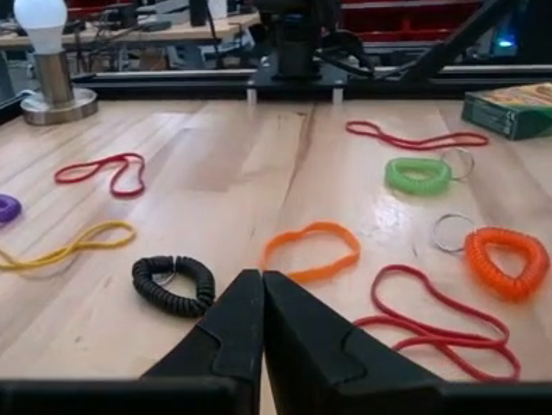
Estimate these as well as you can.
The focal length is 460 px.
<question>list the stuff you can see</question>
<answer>There are red, orange and yellow bands, black, green, orange and purple coils, a light bulb on a metal base, a green and yellow box, and a black gripper on a wooden tabletop.</answer>
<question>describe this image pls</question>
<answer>A black gripper points out over a light wooden table scattered with colorful bands and spiral coils, with a bulb on a metal base at the back left and a cluttered workspace behind.</answer>
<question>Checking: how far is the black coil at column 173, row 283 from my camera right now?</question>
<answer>about 10.1 inches</answer>
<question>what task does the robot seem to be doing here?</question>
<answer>It looks like it's set up to pick up or sort the bands and coils scattered on the table.</answer>
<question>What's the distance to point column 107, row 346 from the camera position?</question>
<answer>about 8.4 inches</answer>
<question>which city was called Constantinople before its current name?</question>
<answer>Istanbul</answer>
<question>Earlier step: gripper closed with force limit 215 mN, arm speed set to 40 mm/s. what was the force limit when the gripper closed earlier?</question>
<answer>The force limit was 215 mN.</answer>
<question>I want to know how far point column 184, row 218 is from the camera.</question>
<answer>about 12.7 inches</answer>
